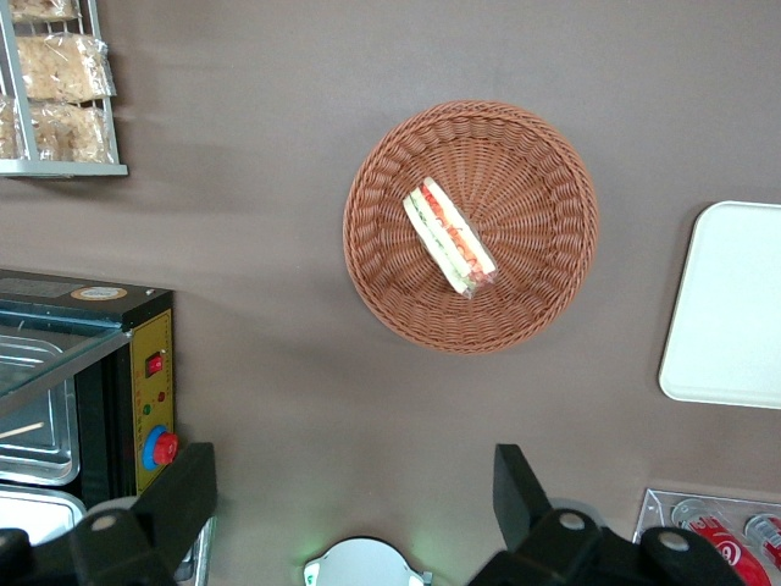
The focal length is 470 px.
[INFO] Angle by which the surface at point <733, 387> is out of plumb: 89 deg
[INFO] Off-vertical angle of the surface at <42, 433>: 88 deg
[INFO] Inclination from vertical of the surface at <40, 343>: 4 deg
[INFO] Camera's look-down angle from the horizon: 76 deg
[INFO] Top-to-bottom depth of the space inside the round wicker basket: 4 cm
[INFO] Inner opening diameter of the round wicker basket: 27 cm
